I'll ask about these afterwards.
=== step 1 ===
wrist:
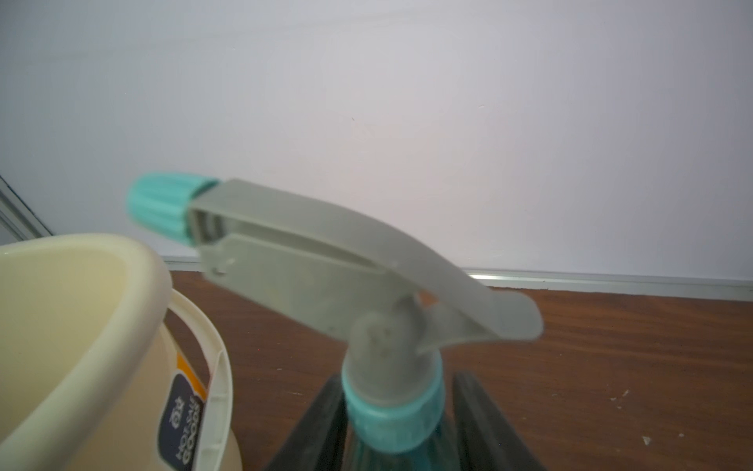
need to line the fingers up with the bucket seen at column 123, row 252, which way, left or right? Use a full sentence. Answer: Measured against the claw, the bucket seen at column 123, row 252 lies left.
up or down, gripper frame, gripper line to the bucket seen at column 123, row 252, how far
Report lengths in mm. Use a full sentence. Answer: In the gripper frame, the vertical correction needed to align with the bucket seen at column 123, row 252 is 18 mm up.
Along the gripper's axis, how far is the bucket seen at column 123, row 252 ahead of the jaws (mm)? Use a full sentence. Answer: The approach depth from the fingertips to the bucket seen at column 123, row 252 is about 59 mm.
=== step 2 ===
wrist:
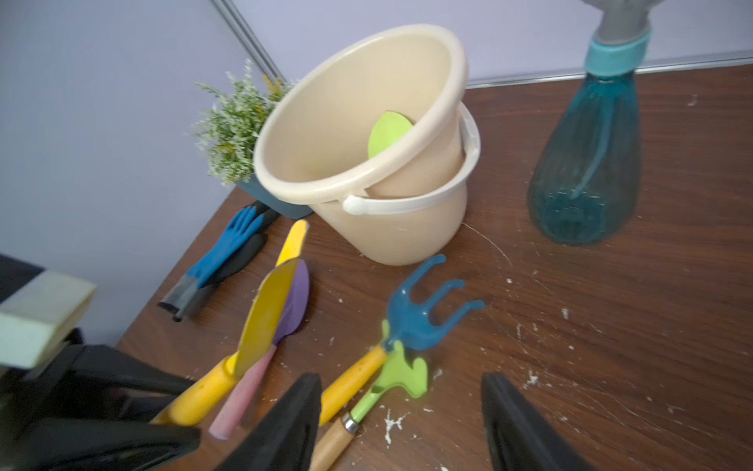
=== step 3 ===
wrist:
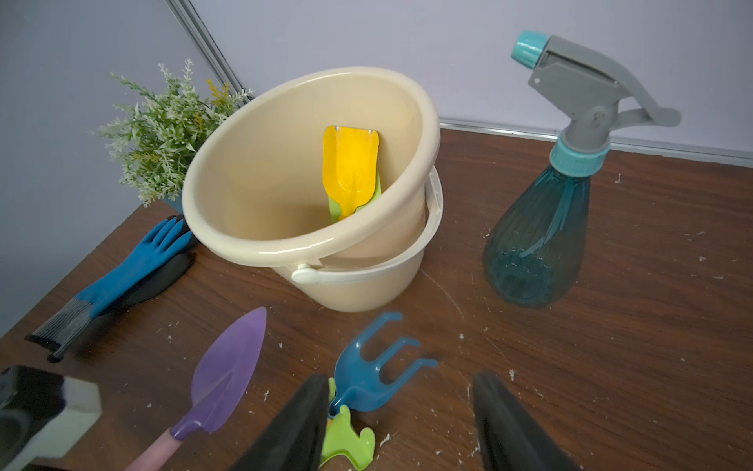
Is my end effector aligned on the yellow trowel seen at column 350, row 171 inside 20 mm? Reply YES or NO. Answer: NO
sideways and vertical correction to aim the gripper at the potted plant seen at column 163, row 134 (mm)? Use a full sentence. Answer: To line the gripper up with the potted plant seen at column 163, row 134, it should move 255 mm left and 52 mm up.
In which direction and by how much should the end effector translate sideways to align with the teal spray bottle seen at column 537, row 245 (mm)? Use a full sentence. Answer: The sideways correction needed to align the end effector with the teal spray bottle seen at column 537, row 245 is 124 mm right.
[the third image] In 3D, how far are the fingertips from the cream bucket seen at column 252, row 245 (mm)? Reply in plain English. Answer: Distance from the fingertips to the cream bucket seen at column 252, row 245: 133 mm.
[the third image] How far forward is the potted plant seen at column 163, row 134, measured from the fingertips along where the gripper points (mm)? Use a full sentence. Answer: The axial distance from the jaws to the potted plant seen at column 163, row 134 is 245 mm.
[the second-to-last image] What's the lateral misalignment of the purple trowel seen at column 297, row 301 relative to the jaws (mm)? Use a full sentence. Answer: The TCP must translate sideways to align with the purple trowel seen at column 297, row 301, by 137 mm left.
